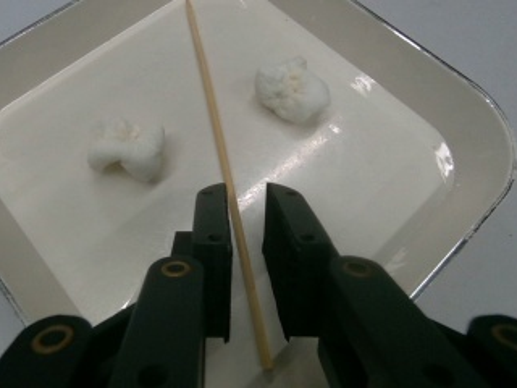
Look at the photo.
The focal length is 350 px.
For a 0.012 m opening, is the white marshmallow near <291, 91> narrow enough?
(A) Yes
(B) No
B
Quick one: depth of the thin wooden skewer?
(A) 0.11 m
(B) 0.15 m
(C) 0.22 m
A
